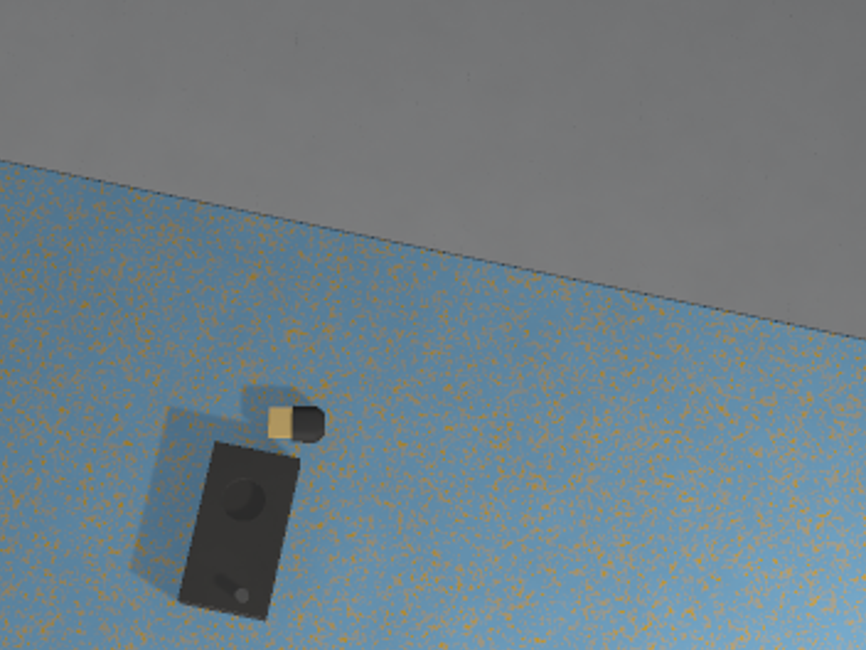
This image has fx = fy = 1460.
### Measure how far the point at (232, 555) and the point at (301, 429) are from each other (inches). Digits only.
4.1

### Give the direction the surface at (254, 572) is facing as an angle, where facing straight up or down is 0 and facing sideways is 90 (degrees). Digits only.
0

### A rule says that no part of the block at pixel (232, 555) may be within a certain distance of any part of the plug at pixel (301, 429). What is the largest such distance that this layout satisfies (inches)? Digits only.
0.5

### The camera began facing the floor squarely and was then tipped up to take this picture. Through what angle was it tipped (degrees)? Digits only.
17

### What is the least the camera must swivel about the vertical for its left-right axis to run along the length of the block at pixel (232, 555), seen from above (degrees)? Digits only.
79

